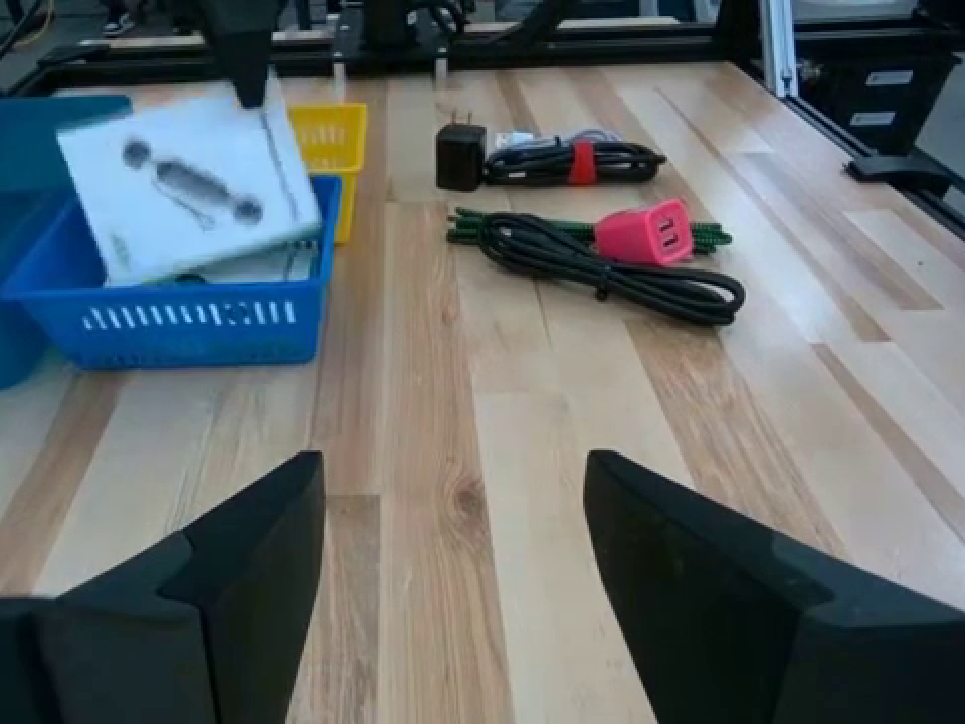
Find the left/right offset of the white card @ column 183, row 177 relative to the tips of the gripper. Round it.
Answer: 12 cm to the left
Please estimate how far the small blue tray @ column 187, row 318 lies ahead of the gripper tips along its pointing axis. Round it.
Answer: 20 cm
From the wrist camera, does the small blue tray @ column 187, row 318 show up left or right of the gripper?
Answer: left
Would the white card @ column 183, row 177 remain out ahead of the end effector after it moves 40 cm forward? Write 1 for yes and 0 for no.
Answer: 0
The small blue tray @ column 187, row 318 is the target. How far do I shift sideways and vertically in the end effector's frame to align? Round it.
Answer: 11 cm to the left and 3 cm down
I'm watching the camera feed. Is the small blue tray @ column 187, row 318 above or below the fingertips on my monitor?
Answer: above
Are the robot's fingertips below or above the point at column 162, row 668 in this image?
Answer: above
